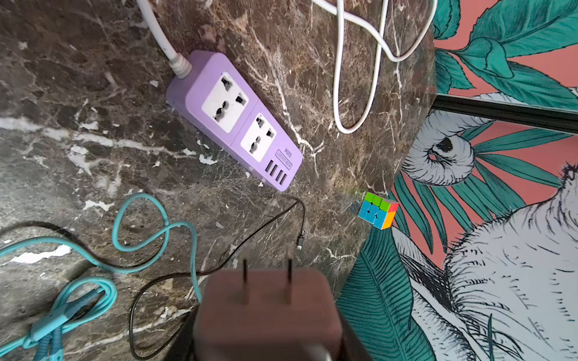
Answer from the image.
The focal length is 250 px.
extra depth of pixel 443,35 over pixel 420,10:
127 mm.
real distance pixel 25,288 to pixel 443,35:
795 mm.
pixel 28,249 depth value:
154 mm.
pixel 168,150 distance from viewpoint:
205 mm.
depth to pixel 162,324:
262 mm.
